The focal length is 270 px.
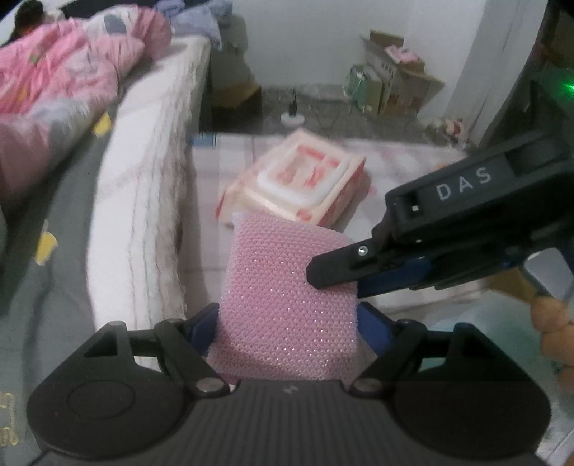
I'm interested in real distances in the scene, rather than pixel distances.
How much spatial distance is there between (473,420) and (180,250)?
29.0cm

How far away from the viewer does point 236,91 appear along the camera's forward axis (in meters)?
1.142

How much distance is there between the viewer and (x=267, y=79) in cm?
148.2

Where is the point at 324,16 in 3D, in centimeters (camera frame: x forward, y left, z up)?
(114.7, -20.1, 136.0)

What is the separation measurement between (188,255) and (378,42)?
1785 millimetres

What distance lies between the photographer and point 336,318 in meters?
0.144

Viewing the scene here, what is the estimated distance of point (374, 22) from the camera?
118.9cm

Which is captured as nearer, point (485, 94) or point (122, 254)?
point (122, 254)

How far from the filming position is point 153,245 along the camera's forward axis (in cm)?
21.6

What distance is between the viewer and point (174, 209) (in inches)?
10.23

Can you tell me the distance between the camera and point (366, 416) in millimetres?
48

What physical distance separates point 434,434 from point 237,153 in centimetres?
39.8

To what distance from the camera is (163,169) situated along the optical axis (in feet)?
0.913

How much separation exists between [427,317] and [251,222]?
0.727 ft

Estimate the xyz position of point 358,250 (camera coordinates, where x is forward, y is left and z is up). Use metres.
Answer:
(0.121, -0.031, -0.003)

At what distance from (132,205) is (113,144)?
7.46 inches

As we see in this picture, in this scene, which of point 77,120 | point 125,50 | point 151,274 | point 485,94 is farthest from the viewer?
point 485,94

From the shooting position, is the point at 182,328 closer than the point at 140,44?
Yes

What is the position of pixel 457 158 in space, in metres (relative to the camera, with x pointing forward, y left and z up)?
(0.469, -0.356, 0.183)

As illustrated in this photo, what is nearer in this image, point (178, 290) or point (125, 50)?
point (178, 290)

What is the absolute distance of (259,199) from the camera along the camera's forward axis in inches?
10.94

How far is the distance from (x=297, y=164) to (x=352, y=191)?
8.2 centimetres

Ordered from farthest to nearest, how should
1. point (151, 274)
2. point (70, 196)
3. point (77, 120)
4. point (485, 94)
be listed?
point (485, 94) > point (77, 120) > point (70, 196) > point (151, 274)
